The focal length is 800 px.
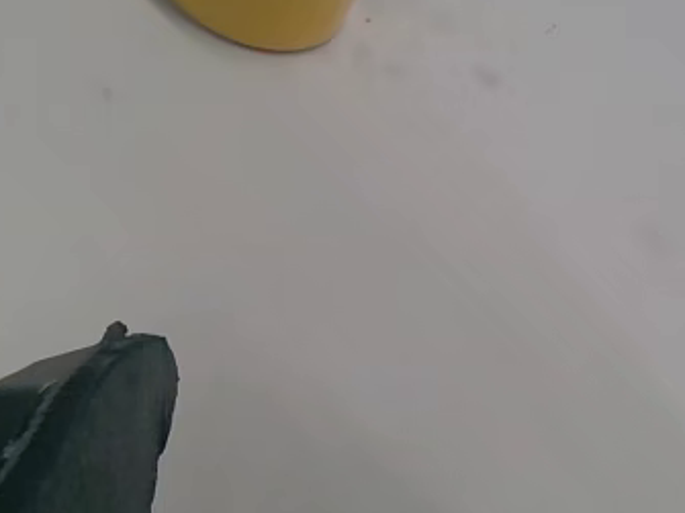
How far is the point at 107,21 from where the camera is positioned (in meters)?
0.176

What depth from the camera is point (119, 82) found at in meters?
0.167

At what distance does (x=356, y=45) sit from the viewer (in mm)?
200

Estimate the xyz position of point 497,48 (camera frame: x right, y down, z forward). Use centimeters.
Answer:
(4.2, -5.6, 22.0)

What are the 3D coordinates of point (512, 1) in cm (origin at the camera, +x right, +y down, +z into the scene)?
(4.9, -7.3, 23.6)

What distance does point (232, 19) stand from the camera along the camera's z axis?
0.182m

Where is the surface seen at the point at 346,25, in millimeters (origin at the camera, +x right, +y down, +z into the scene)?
(1, -56, 203)

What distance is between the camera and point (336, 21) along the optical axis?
191mm

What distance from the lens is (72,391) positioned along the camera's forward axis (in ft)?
0.236

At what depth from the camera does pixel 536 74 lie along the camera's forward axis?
0.723 feet

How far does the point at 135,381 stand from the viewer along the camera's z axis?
88 millimetres

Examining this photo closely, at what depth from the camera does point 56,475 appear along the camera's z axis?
0.064 meters
